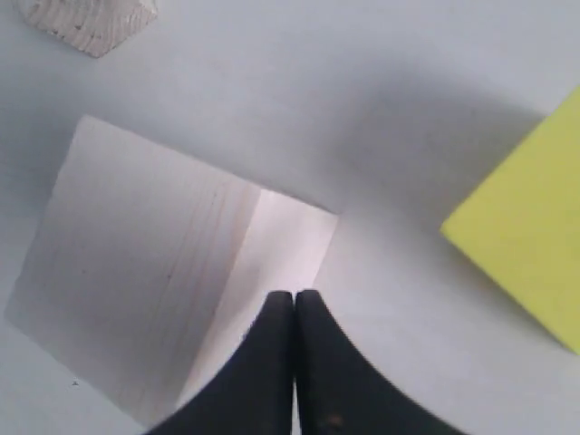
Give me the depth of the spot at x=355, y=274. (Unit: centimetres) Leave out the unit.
19.4
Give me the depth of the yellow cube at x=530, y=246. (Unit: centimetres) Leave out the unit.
11.4
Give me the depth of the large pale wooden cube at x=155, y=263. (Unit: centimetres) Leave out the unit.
13.8
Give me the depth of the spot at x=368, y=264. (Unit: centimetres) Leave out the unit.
19.2
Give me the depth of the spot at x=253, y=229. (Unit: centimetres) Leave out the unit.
13.0
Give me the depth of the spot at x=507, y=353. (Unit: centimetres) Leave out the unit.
16.9
